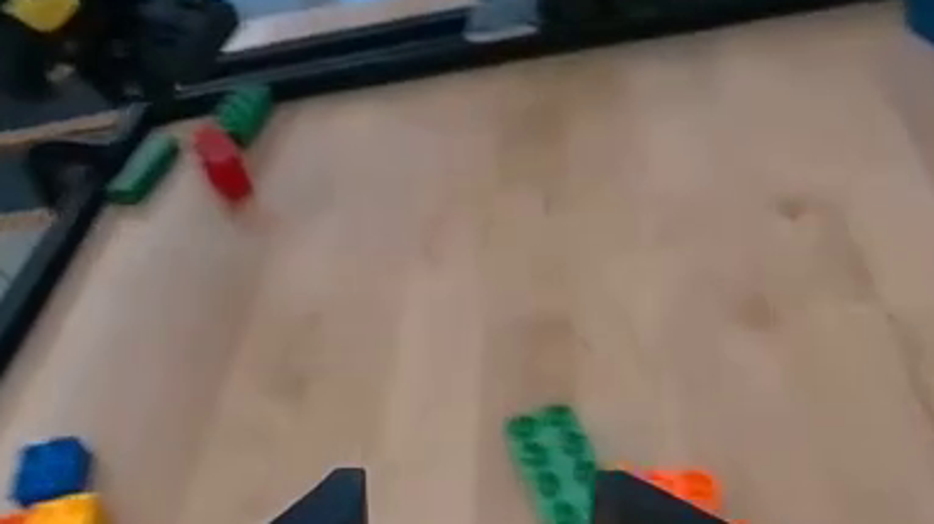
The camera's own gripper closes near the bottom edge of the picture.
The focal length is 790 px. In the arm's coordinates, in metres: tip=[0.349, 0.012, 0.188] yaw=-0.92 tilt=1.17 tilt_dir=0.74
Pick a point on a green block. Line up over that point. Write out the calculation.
Green block: at (549, 471)
Where the gripper would land: below the image
Error right in the image ≈ 0.012 m
Error up in the image ≈ 0.143 m
Image right, in the arm's axes = (cos(yaw), sin(yaw)) = (cos(-0.92), sin(-0.92)) = (0.606, -0.796)
Image up, in the arm's axes = (-sin(yaw), cos(yaw)) = (0.796, 0.606)
Move = error right × image right + error up × image up = 0.012 × (0.606, -0.796) + 0.143 × (0.796, 0.606) = (0.121, 0.077) m
New position = tip + move = (0.349, 0.012) + (0.121, 0.077) = (0.470, 0.089) m
Length of the move = √(0.121² + 0.077²) = 0.143 m
Lined up to begin with (within 0.02 m)? 0.143 ≥ 0.02, so no
